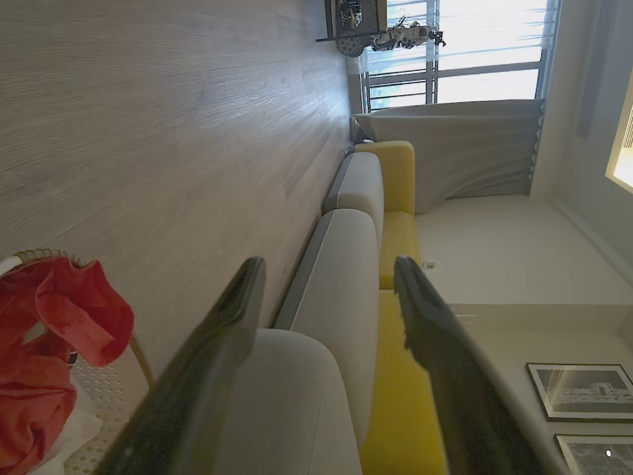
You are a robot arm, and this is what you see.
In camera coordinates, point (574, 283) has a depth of 7.5 feet.
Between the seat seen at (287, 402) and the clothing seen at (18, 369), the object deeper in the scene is the seat.
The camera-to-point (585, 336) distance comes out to 7.2 feet.
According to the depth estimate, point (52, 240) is 1.5 feet from the camera.
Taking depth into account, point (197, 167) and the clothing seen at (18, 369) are 1.8 feet apart.
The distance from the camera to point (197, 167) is 2.6 feet.
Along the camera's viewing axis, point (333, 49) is 8.4 feet out.
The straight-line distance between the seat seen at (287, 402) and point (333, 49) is 8.8 feet.
